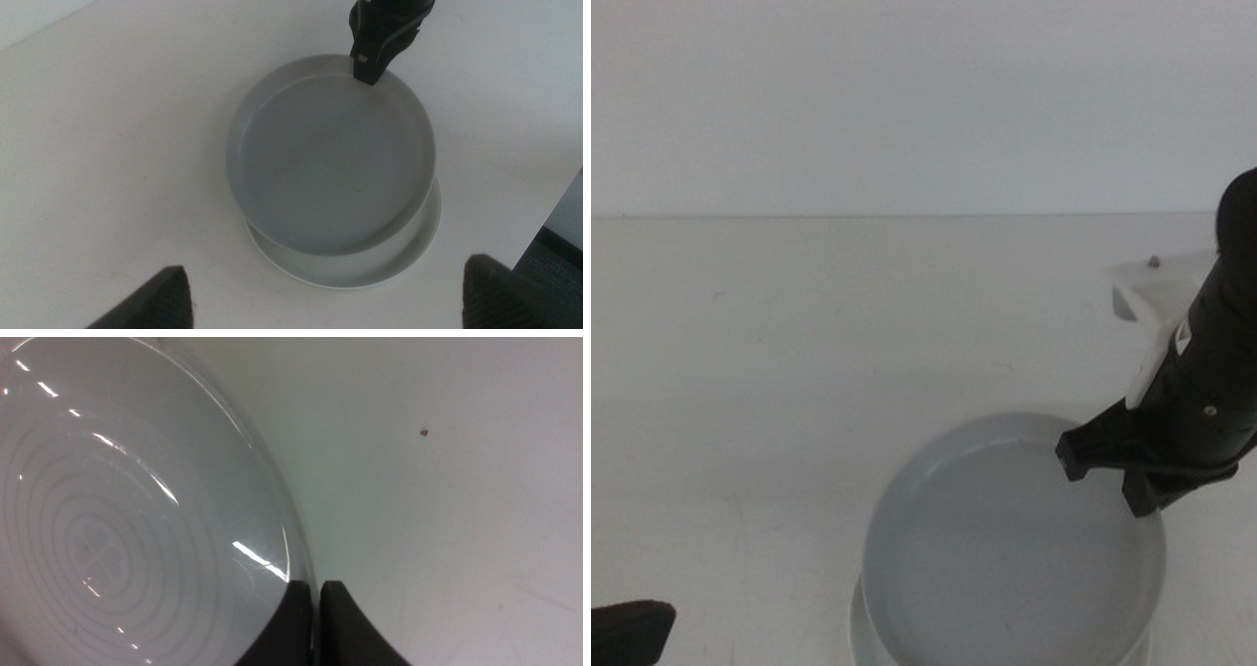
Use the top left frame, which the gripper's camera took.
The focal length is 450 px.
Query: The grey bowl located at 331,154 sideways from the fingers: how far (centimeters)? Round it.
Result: That's 1 centimeter to the right.
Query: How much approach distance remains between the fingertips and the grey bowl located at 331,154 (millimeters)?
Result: Something like 299 millimeters.
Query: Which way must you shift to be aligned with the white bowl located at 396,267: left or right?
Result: Right.
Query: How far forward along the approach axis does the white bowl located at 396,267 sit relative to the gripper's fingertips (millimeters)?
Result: Roughly 232 millimeters.
